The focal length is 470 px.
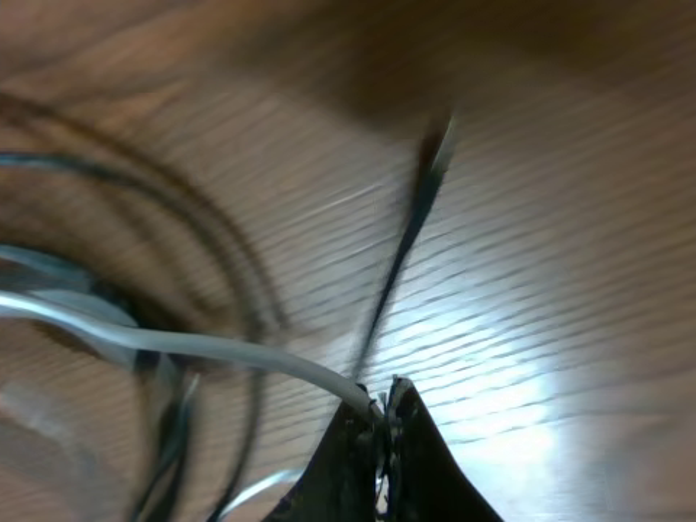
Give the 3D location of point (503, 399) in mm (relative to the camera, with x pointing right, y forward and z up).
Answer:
(60, 179, -54)

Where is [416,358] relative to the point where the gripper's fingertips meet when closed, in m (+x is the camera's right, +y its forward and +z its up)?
(0.023, 0.085, -0.003)

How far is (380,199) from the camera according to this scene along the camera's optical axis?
6.38 inches

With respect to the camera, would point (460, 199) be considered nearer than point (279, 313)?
Yes

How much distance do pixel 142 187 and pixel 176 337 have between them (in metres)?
0.061

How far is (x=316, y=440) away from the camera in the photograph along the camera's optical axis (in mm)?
200

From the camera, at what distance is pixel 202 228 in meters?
0.177

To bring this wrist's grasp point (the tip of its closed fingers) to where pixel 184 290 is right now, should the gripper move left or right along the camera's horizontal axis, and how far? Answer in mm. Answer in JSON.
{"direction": "left", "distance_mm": 68}

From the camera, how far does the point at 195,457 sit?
0.215 metres

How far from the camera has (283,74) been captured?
0.154 meters

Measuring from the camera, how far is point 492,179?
0.153m

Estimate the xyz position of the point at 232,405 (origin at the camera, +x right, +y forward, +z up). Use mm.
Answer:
(-48, 202, -61)

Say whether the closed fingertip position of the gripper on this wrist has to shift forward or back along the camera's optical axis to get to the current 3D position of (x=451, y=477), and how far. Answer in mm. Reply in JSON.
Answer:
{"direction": "back", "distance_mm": 32}

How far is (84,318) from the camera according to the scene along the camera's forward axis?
0.199 meters

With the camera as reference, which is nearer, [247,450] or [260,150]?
[260,150]

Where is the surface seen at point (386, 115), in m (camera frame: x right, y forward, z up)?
(0.013, 0.153, 0.047)

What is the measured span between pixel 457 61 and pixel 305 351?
0.388 feet

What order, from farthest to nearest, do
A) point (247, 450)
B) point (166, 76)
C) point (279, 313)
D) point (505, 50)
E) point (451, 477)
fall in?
point (247, 450) > point (279, 313) > point (166, 76) > point (505, 50) > point (451, 477)

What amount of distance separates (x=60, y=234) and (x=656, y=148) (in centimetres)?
21.5

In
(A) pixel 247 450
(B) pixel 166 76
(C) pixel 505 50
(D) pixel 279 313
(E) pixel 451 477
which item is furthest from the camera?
(A) pixel 247 450

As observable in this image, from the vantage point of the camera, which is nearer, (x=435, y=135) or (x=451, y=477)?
(x=451, y=477)

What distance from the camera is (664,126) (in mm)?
139

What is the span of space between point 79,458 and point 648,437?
0.819 ft

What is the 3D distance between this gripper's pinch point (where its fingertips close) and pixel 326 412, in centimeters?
10.5

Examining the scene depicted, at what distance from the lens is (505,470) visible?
0.190 metres

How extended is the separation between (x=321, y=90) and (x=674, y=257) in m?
0.130

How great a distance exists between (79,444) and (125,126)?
152mm
